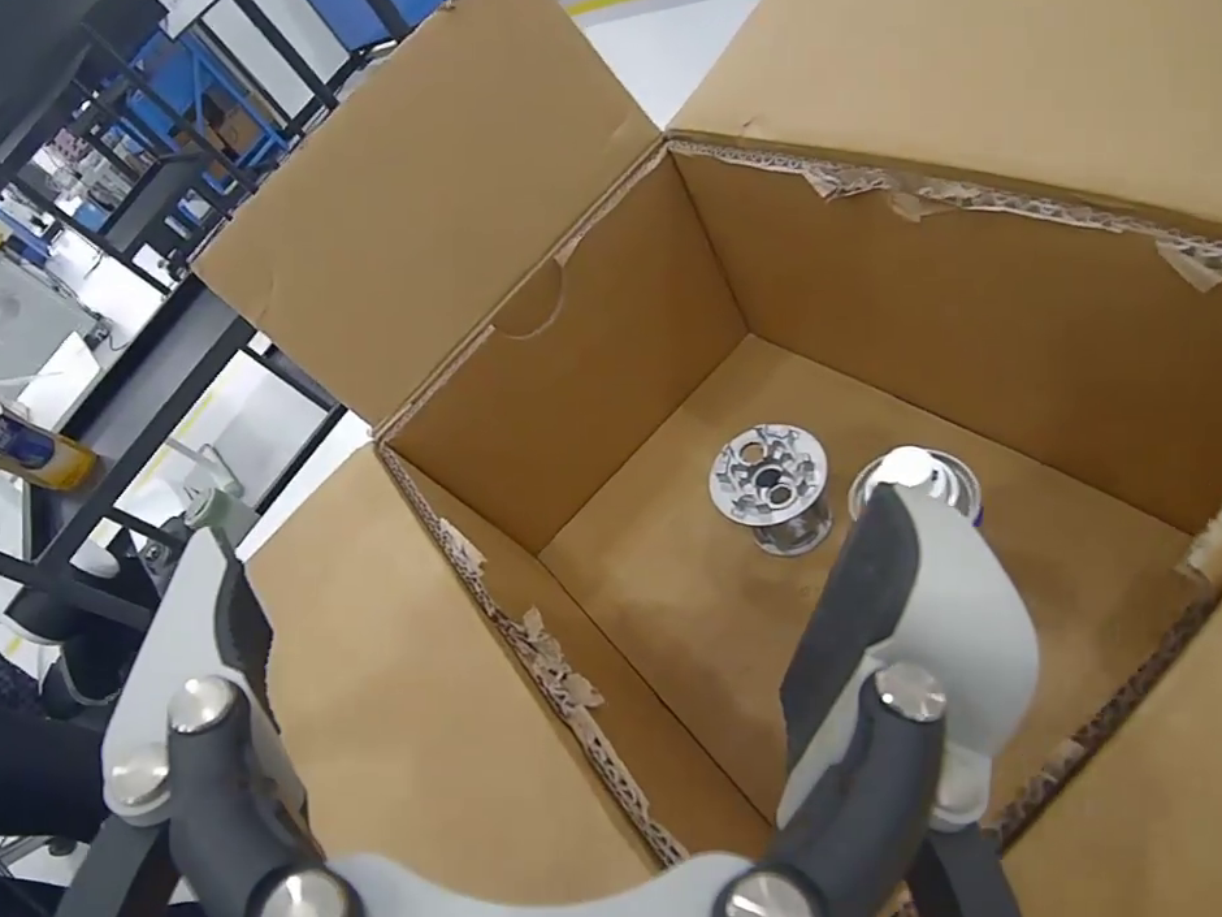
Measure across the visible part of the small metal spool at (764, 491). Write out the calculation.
True span ≈ 5.6 cm
Opposite edges: (711, 497), (824, 486)
Apparent span = √((824 - 711)² + (497 - 486)²) = 114 px
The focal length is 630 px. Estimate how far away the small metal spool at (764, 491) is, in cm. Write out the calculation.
Distance from the camera = focal length · true span / apparent span = 630 · 5.6 / 114 = 30.9 cm
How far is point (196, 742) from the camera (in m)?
0.078
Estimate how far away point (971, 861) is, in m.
0.075
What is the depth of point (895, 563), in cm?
8.5
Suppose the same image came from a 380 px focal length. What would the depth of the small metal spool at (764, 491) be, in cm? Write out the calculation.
Distance from the camera = focal length · true span / apparent span = 380 · 5.6 / 114 = 18.7 cm
